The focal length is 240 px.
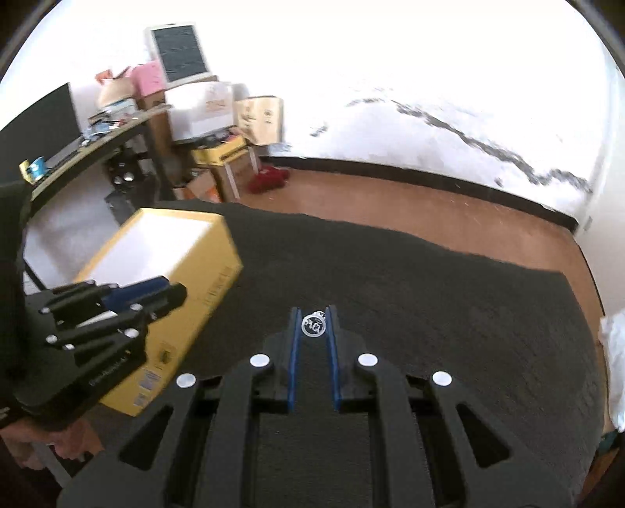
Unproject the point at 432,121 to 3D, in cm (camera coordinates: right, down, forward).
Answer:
(68.3, -78.1, 110.2)

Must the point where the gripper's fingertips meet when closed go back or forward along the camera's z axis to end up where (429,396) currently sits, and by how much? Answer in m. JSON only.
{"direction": "back", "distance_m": 0.070}

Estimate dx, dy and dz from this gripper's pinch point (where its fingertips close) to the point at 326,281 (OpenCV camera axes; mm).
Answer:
(18, 2, 231)

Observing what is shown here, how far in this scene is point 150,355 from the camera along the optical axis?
8.91 inches

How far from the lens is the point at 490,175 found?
3.686 feet

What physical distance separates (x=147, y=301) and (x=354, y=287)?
0.901 feet

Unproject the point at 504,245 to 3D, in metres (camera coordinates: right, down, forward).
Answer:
(0.996, -0.055, 0.958)

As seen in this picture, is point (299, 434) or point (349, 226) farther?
point (349, 226)

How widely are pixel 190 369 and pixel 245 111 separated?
5.295ft

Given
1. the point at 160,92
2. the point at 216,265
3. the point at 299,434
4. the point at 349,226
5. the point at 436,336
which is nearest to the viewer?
the point at 299,434

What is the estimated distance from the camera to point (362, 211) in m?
1.266

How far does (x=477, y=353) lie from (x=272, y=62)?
1.761 m

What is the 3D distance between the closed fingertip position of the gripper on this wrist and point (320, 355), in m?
0.171

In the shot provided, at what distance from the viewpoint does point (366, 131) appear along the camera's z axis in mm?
1321

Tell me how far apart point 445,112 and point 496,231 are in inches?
28.55

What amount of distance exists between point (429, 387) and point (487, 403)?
0.255 meters

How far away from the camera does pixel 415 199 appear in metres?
1.296

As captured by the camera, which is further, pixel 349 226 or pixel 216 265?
pixel 349 226

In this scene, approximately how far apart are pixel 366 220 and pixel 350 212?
0.107 meters

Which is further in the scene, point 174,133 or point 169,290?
point 174,133

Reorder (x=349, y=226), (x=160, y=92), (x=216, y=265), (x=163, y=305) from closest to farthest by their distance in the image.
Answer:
(x=163, y=305) → (x=216, y=265) → (x=349, y=226) → (x=160, y=92)

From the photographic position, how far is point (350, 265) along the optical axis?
379 millimetres

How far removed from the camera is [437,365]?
24.3cm

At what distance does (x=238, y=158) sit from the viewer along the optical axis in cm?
136.9

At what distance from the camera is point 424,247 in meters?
0.389

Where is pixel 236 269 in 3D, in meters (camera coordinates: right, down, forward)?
(-0.130, 0.022, 0.389)

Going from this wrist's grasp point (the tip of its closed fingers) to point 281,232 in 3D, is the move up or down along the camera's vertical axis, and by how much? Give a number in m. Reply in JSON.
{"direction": "up", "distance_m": 0.082}
